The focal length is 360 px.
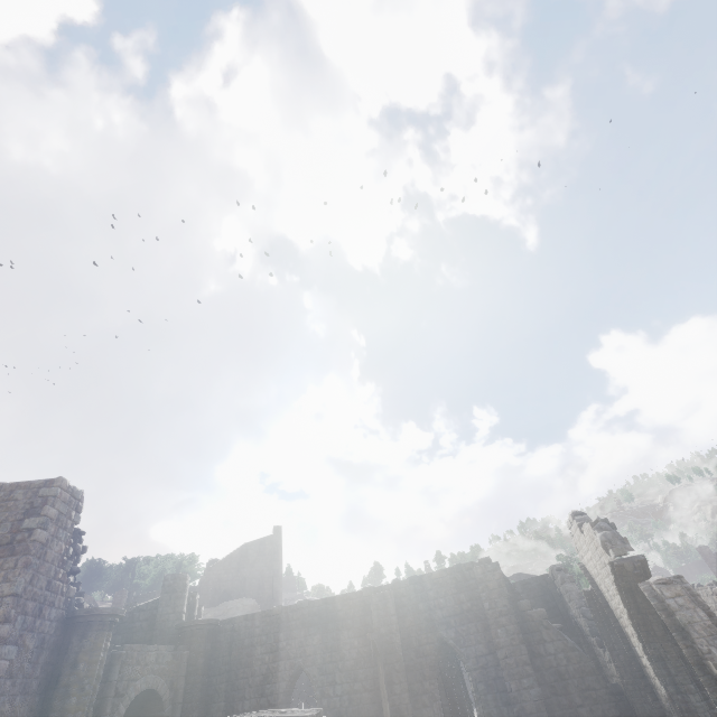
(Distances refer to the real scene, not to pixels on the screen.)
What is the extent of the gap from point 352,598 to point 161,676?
378 inches

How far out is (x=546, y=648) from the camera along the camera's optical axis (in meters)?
15.8

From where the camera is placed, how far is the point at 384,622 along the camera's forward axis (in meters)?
18.0

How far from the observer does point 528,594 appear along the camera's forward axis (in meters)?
24.7

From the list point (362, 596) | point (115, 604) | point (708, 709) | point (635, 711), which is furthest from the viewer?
point (115, 604)

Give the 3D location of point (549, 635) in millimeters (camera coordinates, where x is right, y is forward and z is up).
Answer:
(8533, 16016, -12387)

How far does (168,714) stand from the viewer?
55.2ft

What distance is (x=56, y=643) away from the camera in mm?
13844

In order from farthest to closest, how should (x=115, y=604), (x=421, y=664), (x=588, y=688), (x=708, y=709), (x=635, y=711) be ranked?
(x=115, y=604) → (x=421, y=664) → (x=588, y=688) → (x=635, y=711) → (x=708, y=709)

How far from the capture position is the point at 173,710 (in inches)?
676

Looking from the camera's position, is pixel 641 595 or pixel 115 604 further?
pixel 115 604

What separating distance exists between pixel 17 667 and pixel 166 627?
929 cm

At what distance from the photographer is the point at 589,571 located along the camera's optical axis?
46.5 feet

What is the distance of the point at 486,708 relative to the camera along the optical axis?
15.3 m

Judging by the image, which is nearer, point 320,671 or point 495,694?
point 495,694

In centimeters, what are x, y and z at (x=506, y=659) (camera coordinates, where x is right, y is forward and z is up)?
(653, 1577, -1323)

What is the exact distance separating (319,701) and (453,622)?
7398 mm

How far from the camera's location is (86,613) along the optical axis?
1454 cm

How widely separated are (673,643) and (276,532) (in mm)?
53306

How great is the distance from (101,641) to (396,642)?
12765 millimetres

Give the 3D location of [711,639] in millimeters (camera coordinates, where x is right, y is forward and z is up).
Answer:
(7499, 7605, -5954)

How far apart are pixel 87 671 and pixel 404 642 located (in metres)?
13.4

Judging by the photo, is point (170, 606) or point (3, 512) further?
point (170, 606)
